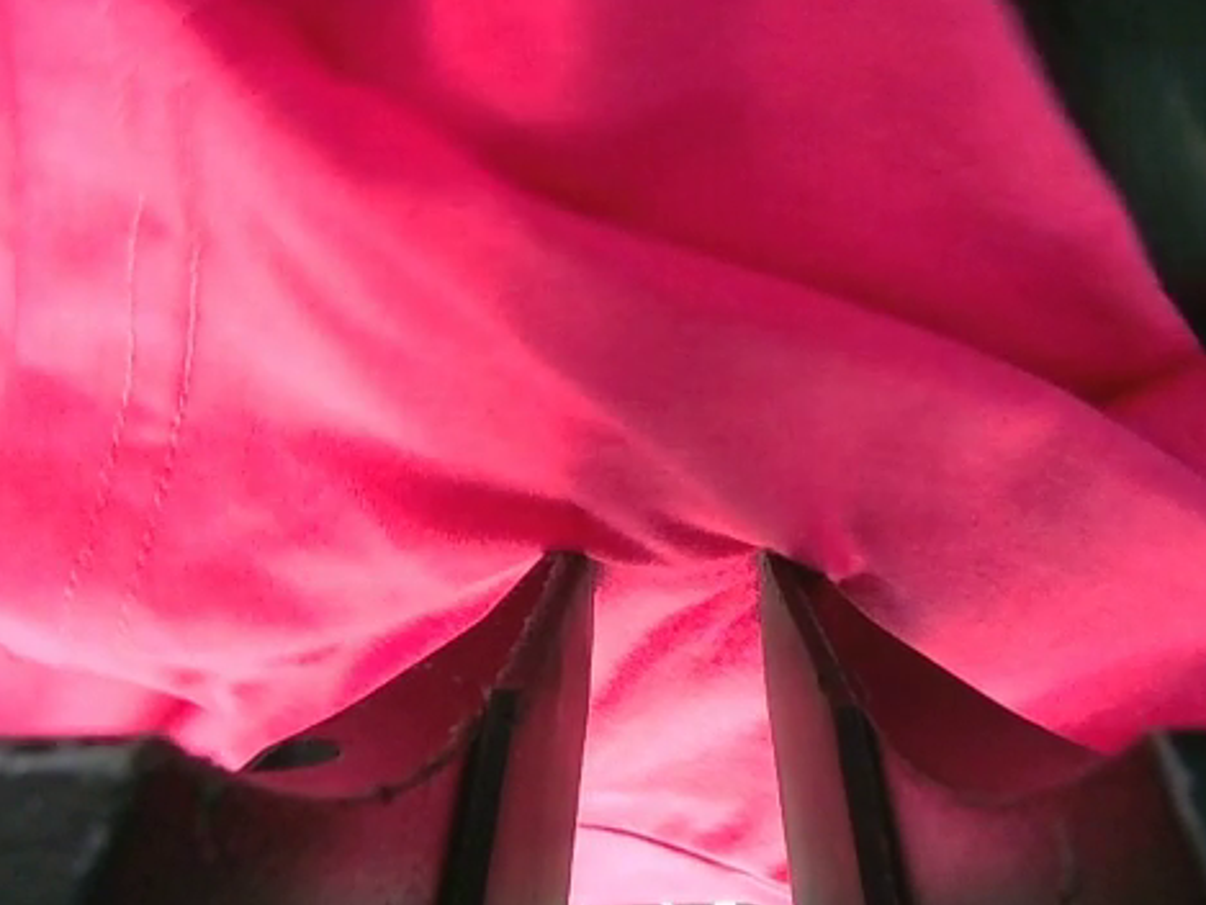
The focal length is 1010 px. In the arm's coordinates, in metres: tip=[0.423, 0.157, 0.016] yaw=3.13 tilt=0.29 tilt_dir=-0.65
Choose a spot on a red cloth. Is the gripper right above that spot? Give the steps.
Red cloth: pixel (425, 191)
Going straight down, the gripper lands at: (672, 558)
Offset right in the image ~ -0.027 m
Offset up in the image ~ 0.059 m
Image right, in the arm's axes = (cos(yaw), sin(yaw)) = (cos(3.13), sin(3.13)) = (-1.000, 0.012)
Image up, in the arm's axes = (-sin(yaw), cos(yaw)) = (-0.012, -1.000)
Move = offset right * image right + offset up * image up = -0.027 * (-1.000, 0.012) + 0.059 * (-0.012, -1.000) = (0.026, -0.059) m
New position = tip + move = (0.423, 0.157) + (0.026, -0.059) = (0.449, 0.098) m
Distance to move = sqrt(0.026**2 + (-0.059)**2) = 0.064 m
Lined up (within 0.02 m)? 0.064 >= 0.02, so no
